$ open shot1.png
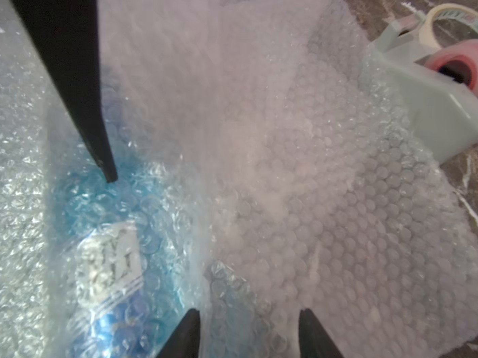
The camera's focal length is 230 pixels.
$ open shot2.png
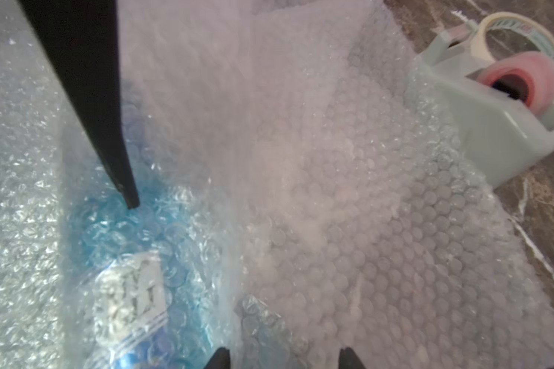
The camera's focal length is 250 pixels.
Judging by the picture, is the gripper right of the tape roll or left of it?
left
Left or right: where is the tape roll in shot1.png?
right
